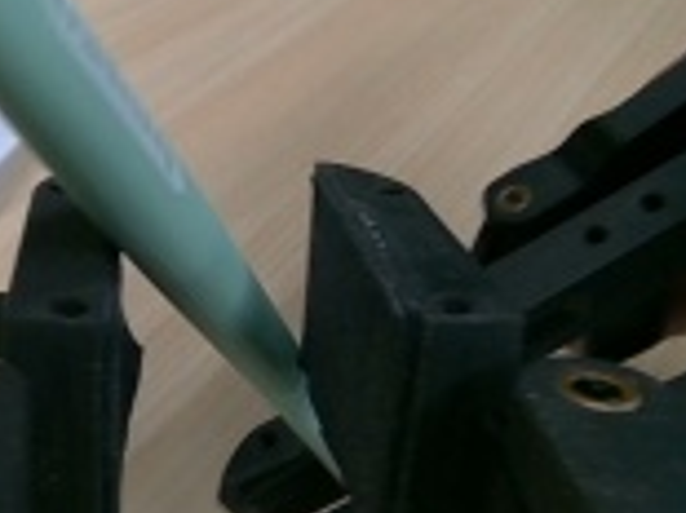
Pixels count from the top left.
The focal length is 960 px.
Is the camera closer to the spot at (648, 218) than to the spot at (227, 276)? (Y/N)
N
camera to the spot at (258, 325) distance pls
10.8 centimeters from the camera.
How far does the camera sit from the spot at (427, 249)?
9.4 centimeters or so.
Any idea how far the spot at (227, 276) is from the spot at (648, 218)?
I get 8.6 centimeters.
how far is it the spot at (666, 453) to the spot at (258, 325)
It comes to 4.8 centimeters.
